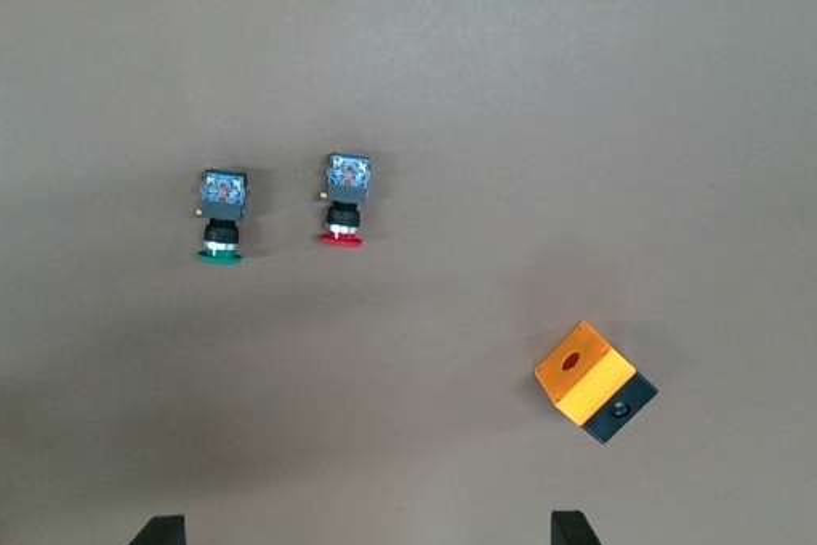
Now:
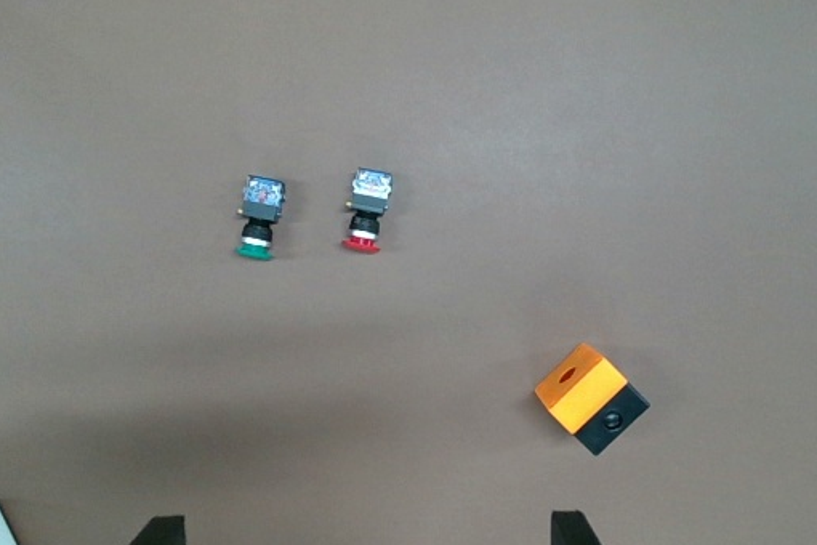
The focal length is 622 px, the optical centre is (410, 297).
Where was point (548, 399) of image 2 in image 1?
[552, 389]
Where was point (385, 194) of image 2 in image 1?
[363, 182]
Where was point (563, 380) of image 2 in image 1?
[566, 367]
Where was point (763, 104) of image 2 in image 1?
[782, 50]
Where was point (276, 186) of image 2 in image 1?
[237, 181]
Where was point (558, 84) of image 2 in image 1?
[554, 37]
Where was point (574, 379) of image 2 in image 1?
[579, 369]
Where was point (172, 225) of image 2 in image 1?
[120, 228]
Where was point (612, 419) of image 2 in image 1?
[620, 407]
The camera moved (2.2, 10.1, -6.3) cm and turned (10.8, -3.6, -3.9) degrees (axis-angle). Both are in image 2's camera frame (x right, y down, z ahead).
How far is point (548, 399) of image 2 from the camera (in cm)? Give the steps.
Match in image 1: (552, 389)
Lens distortion: small
Without the rotation = (552, 389) rotated by (-10.8, 3.6, 3.9) degrees = (591, 528)
Disparity in y = 528 - 399 = 129 px
Pixels from centre = 528 - 297 = 231 px
Depth = (focal length * move down - pixels from centre * move ahead) / disparity = (622 * 10.1 - 231 * (-6.3)) / 129 = (6282.2 - (-1455.3)) / 129 = 7737.5 / 129 = 60.0 cm
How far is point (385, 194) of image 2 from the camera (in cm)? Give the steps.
Match in image 1: (363, 182)
Lens distortion: small
Without the rotation = (363, 182) rotated by (-10.8, 3.6, 3.9) degrees = (407, 299)
Disparity in y = 299 - 194 = 105 px
Pixels from centre = 299 - 297 = 2 px
Depth = (focal length * move down - pixels from centre * move ahead) / disparity = (622 * 10.1 - 2 * (-6.3)) / 105 = (6282.2 - (-12.6)) / 105 = 6294.8 / 105 = 60.0 cm
